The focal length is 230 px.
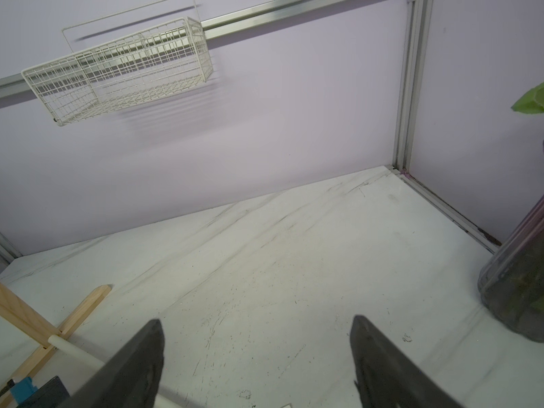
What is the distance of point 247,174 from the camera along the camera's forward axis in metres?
0.64

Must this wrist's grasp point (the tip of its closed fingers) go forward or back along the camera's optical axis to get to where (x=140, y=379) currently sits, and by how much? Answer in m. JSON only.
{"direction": "back", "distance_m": 0.018}

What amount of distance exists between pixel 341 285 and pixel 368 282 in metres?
0.04

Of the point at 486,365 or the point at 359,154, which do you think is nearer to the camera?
the point at 486,365

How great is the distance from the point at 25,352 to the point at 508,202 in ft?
2.96

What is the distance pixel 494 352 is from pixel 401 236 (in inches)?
7.63

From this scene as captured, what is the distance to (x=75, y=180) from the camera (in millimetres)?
564

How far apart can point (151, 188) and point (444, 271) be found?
0.67 meters

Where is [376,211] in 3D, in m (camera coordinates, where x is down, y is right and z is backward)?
(0.015, 0.227, -0.525)

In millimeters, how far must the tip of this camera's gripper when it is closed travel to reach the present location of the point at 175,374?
326

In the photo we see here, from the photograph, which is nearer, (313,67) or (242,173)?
(313,67)

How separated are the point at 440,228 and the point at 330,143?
307 millimetres

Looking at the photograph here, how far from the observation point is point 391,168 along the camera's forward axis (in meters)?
0.69

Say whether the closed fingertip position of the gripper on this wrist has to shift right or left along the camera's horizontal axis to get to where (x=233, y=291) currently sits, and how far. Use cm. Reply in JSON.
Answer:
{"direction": "left", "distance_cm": 6.6}

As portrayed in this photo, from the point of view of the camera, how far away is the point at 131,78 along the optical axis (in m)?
0.47

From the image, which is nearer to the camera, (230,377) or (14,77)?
(230,377)

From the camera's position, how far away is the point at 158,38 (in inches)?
17.13

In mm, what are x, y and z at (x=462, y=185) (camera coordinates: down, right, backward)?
(-37, 399, -517)

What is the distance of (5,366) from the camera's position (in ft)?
1.23

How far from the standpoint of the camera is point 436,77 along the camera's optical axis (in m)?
0.51

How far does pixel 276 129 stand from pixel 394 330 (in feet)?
1.49

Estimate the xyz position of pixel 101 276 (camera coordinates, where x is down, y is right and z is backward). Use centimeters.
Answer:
(15.8, -40.3, -51.0)

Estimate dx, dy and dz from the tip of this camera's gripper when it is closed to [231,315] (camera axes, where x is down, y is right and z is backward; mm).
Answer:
(127, -63, -290)

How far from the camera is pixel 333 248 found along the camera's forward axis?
463 mm

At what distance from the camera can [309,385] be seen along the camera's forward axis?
29.8 cm
